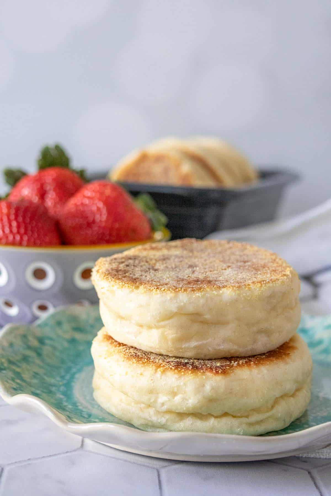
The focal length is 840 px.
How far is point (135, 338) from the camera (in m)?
0.352
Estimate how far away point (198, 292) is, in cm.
33.8
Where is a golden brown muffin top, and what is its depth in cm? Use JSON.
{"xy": [192, 267], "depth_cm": 37.5}
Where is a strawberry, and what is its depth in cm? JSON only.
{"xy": [103, 216], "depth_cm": 47.1}
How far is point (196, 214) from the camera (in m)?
0.617
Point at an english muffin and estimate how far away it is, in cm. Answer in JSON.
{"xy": [203, 388], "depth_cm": 33.1}
